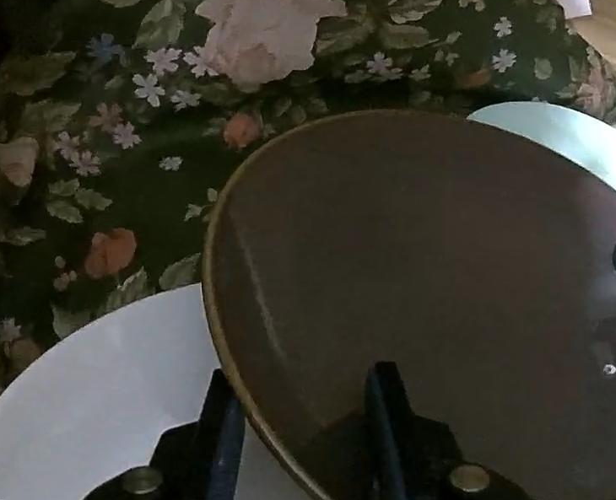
The point at (x=321, y=247) and the point at (x=455, y=404): which is further from the camera?
point at (x=321, y=247)
Need to know if the point at (x=105, y=346) is further from the camera than the point at (x=224, y=398).
yes
Quick one: depth of the point at (x=140, y=118)? I need it in cm.
22.2
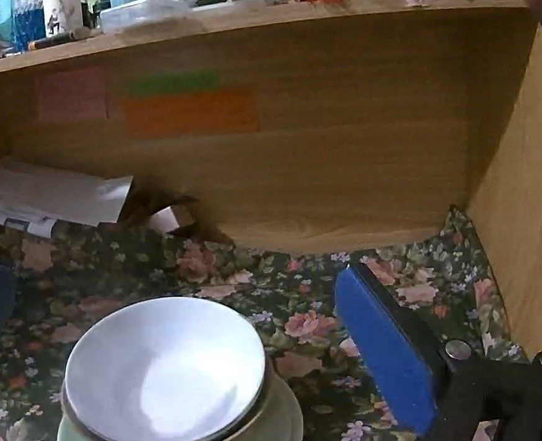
The point at (x=67, y=37) and the point at (x=448, y=167): which is further from the camera?
point at (x=448, y=167)
Need to know if the point at (x=76, y=375) is further from the camera than the point at (x=143, y=212).
no
Quick one: depth of the point at (x=237, y=99)? I need it in cm.
52.3
